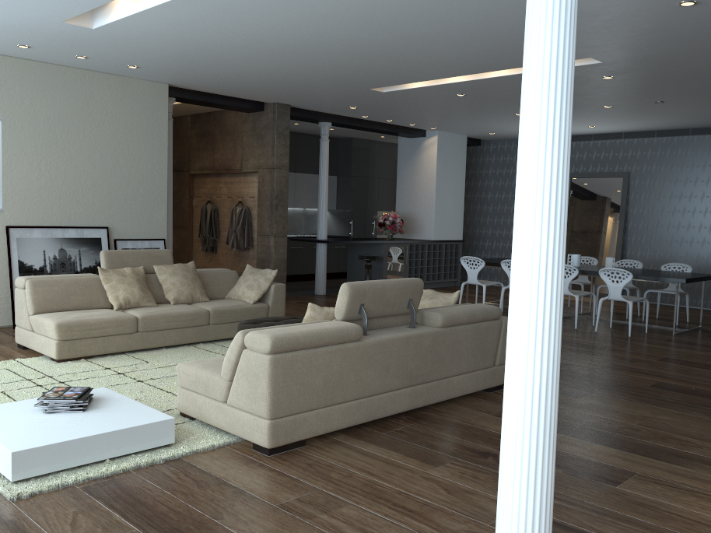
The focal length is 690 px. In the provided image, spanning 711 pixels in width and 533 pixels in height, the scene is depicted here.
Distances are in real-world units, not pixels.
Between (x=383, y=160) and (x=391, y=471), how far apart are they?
1204 centimetres

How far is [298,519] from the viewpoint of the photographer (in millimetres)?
3144

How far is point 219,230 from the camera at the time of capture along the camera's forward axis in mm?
11537

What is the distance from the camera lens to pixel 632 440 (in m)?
4.45

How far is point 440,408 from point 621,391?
5.60 feet

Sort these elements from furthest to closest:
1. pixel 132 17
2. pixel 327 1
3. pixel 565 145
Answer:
pixel 132 17
pixel 327 1
pixel 565 145

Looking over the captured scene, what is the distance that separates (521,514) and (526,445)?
9.2 inches

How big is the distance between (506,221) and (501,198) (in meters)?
0.49

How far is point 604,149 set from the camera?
41.3ft

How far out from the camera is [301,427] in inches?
160

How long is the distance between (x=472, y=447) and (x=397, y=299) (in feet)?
3.84

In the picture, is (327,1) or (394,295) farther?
(327,1)

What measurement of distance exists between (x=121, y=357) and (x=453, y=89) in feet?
16.9

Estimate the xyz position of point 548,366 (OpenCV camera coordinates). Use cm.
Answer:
(62, 32, 223)

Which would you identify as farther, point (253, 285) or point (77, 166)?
point (77, 166)

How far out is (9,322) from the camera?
7.78m

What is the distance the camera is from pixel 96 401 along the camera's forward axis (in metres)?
4.27

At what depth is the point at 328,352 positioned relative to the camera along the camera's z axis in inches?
165

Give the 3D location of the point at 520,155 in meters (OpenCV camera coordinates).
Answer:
(0.54, -0.36, 2.24)

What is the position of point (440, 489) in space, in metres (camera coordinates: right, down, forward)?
(0.44, 1.15, 3.55)

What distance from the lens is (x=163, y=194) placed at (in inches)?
355

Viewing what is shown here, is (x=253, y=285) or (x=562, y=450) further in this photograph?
(x=253, y=285)

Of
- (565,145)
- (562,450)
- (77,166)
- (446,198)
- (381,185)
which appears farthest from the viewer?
(381,185)
